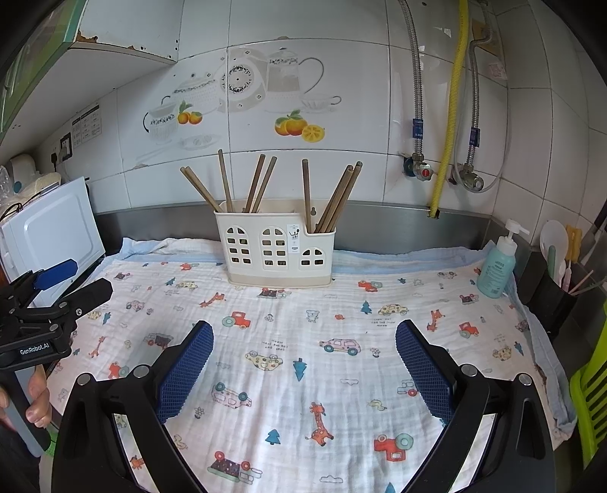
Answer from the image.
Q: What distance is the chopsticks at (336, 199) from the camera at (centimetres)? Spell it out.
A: Twenty-nine centimetres.
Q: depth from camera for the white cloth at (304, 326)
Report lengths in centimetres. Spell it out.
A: Thirty-three centimetres.
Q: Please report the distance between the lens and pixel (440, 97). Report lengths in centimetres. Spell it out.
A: Thirty-four centimetres.
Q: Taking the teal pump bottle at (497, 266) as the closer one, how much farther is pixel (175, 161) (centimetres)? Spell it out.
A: Eleven centimetres.
